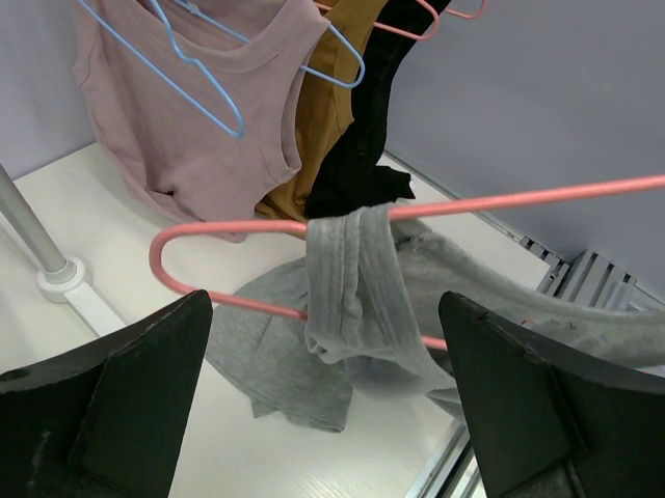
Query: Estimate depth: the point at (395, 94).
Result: 755 mm
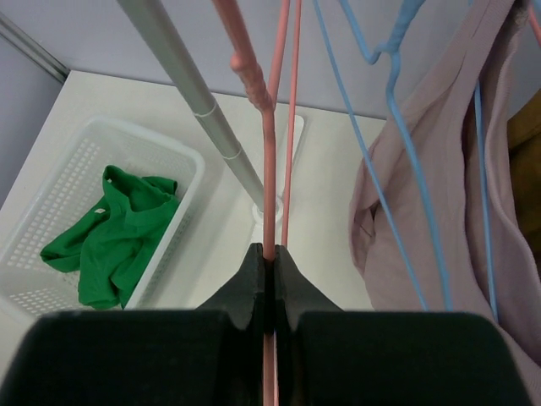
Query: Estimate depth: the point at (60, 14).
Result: 577 mm
